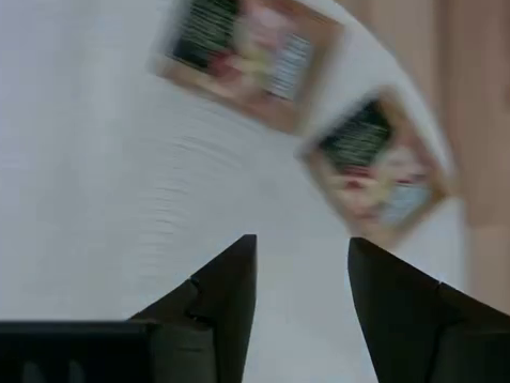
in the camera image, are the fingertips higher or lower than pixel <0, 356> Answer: In the camera image, the fingertips appear higher than pixel <0, 356>.
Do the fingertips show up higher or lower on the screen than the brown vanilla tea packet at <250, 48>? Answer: In the picture, the fingertips appear lower than the brown vanilla tea packet at <250, 48>.
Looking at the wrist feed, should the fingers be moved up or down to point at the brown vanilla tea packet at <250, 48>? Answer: Shift up.
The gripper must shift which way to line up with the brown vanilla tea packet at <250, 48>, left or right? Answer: My answer: left.
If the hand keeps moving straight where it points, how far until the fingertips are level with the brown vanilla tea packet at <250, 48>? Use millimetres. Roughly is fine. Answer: Looks like 105 millimetres.
